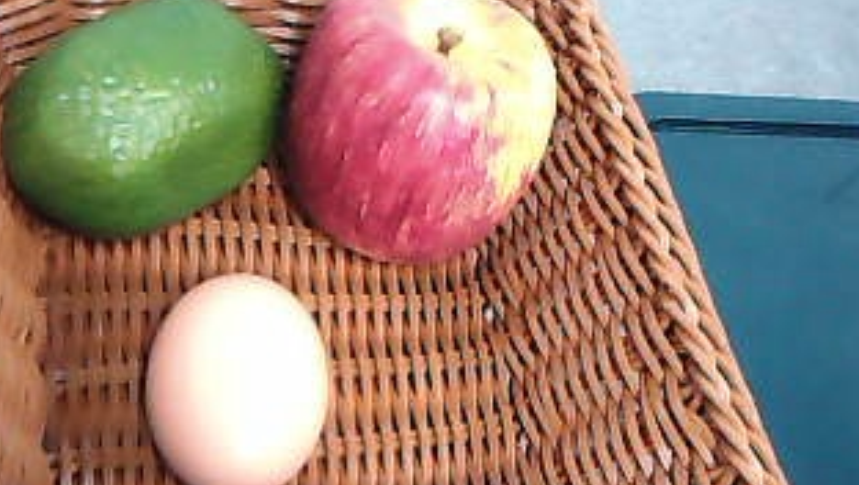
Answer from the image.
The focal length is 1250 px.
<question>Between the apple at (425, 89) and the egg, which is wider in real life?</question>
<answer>The apple</answer>
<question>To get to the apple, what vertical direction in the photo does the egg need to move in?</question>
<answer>Up</answer>
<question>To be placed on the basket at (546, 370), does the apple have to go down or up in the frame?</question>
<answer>Down</answer>
